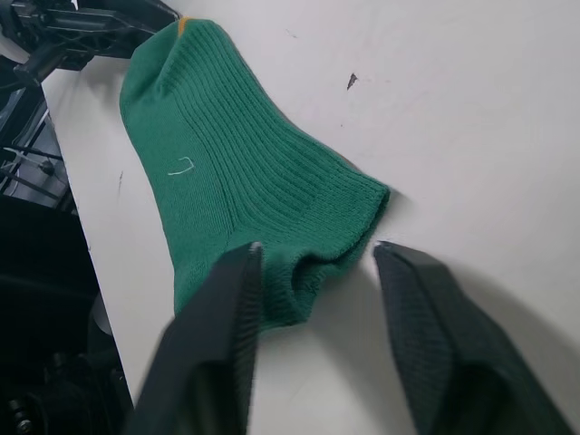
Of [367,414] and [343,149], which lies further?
[343,149]

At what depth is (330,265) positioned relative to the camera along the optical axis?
0.107 m

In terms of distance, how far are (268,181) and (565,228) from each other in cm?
9.1

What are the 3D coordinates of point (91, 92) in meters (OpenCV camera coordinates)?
(-0.153, -0.098, 0.274)

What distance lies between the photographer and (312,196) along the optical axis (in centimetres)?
12.1

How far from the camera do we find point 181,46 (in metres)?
0.193

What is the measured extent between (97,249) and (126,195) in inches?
1.40

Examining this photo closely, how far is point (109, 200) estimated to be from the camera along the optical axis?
0.213 metres

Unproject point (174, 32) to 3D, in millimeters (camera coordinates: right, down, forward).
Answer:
(-64, -107, 201)

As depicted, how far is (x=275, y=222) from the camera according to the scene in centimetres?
12.8

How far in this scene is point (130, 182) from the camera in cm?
20.5

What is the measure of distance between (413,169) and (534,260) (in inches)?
1.61

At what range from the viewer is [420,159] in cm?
10.9

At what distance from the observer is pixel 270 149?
0.455 ft

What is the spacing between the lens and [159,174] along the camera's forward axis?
0.590 feet

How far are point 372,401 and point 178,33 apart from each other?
202 mm

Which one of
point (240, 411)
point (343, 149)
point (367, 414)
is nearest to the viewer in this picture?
point (240, 411)

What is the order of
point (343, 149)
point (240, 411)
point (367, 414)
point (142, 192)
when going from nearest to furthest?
point (240, 411) → point (367, 414) → point (343, 149) → point (142, 192)

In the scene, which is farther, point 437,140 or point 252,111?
point 252,111

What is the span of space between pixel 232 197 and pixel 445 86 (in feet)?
0.284

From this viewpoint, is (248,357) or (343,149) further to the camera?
(343,149)

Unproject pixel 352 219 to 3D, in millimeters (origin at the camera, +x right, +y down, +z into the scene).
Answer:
(20, 1, 110)
